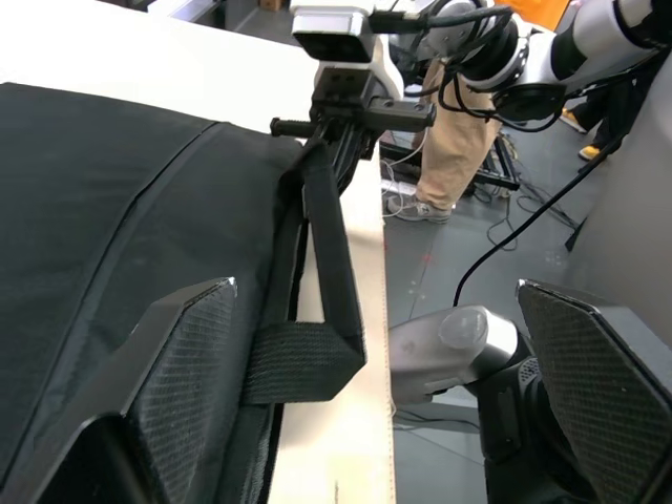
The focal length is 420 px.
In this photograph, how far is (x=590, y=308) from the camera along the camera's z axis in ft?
0.253

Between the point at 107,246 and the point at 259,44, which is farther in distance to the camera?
the point at 259,44

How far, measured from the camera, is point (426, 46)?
34.1 centimetres

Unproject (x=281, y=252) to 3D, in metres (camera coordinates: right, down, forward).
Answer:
(-0.032, 0.001, 0.243)

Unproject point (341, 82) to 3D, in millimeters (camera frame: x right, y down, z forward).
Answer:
(4, -117, 287)

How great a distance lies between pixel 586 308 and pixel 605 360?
11 mm

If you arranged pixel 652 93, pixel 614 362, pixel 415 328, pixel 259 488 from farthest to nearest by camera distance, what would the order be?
1. pixel 415 328
2. pixel 652 93
3. pixel 259 488
4. pixel 614 362

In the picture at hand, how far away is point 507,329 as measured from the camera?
0.442m

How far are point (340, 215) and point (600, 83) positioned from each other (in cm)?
30.0

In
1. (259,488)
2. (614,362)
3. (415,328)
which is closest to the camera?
(614,362)

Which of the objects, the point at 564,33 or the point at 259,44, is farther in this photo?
the point at 259,44

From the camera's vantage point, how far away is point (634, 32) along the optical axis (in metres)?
0.310

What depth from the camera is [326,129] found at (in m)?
0.286

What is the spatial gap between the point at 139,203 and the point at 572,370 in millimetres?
247

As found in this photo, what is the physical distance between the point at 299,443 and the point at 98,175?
0.210 metres

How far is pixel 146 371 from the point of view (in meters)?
0.063

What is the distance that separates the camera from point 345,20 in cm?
24.3

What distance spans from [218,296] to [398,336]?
0.468 meters

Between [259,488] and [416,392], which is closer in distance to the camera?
[259,488]

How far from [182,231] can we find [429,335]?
0.341 meters

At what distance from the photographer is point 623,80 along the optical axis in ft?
1.169

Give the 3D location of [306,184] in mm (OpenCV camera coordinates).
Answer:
(-18, -41, 254)

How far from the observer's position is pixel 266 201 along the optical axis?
0.871 feet
